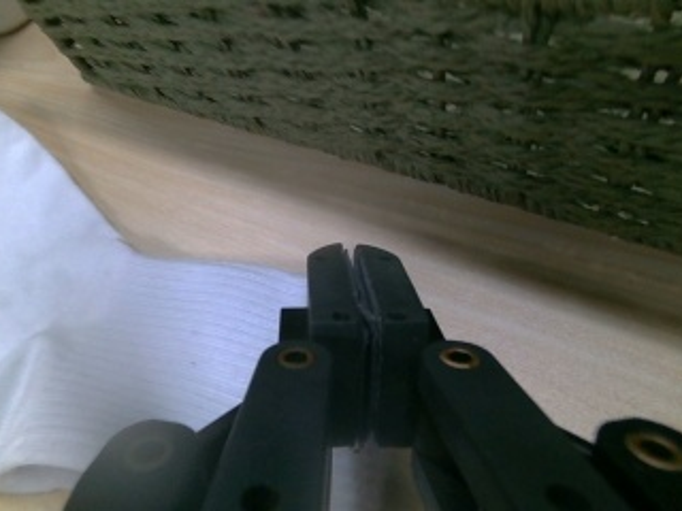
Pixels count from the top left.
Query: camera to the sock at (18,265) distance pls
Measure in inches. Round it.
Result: 7
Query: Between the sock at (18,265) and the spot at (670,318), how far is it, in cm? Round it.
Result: 22
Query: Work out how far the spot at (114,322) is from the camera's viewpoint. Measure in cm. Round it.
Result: 15
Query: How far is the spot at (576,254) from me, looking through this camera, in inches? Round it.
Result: 5
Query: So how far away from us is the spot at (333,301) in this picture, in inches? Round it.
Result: 3
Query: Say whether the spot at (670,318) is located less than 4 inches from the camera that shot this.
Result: Nope
